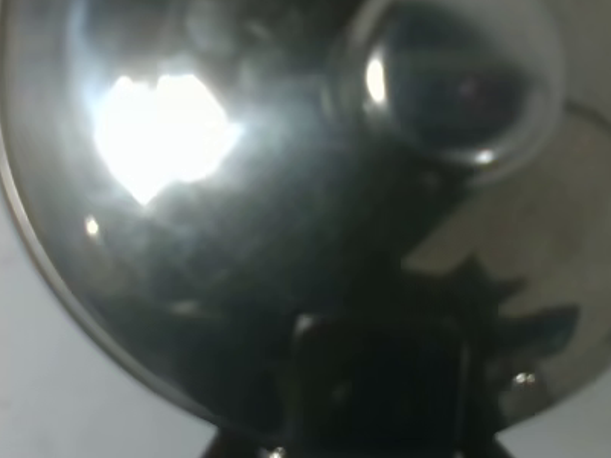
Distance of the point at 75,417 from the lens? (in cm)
The depth is 24.4 cm.
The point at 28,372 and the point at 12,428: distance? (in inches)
Roughly 0.6 in in a straight line.
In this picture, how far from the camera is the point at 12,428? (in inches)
It's 9.5 in away.
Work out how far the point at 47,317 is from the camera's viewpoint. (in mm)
About 246 mm.
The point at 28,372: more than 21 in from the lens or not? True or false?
false
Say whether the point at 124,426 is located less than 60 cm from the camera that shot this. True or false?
true
